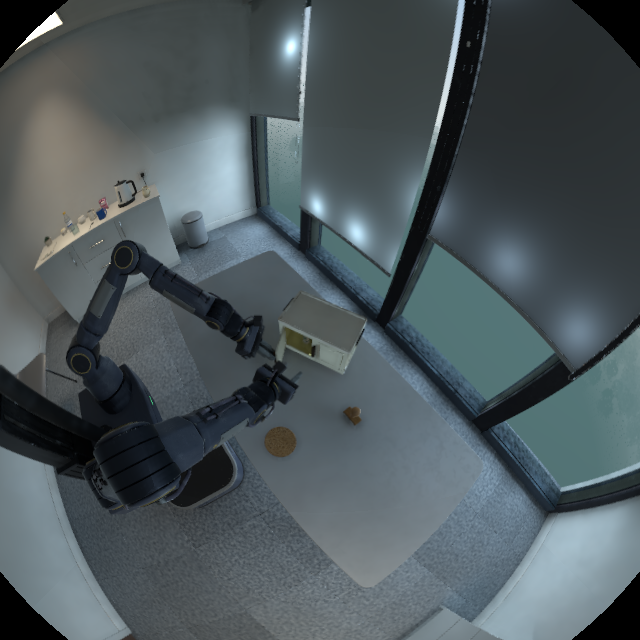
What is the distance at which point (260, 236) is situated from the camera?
8.495 feet

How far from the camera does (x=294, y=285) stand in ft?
3.61

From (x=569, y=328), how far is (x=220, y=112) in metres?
3.13

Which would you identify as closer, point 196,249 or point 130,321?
point 130,321

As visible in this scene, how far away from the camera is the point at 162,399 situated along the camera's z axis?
4.655ft

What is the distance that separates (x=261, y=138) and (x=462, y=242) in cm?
240.2

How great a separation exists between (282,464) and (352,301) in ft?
5.24

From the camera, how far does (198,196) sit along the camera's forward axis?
2251 mm

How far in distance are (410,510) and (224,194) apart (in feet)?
10.21

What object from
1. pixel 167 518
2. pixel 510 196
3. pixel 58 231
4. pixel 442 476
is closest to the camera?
pixel 442 476

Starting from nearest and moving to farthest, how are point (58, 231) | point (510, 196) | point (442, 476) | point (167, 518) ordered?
1. point (442, 476)
2. point (510, 196)
3. point (167, 518)
4. point (58, 231)

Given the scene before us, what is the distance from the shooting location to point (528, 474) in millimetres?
1080

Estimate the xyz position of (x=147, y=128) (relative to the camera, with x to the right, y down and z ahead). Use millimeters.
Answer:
(-1582, -1756, 1353)

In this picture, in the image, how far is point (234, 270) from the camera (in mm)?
1141

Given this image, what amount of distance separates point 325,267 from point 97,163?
2468 mm

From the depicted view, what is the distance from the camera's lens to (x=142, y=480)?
0.549 feet

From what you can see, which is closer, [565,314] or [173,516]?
[565,314]

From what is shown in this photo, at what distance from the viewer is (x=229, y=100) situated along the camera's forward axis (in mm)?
1639

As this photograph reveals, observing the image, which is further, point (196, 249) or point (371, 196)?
point (196, 249)

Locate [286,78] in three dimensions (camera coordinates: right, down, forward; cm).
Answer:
(-25.5, -183.7, 120.7)

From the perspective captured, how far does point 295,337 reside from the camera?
928mm

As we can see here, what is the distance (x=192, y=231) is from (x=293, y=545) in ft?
9.23

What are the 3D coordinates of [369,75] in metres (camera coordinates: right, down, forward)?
(0.259, -1.280, 0.808)
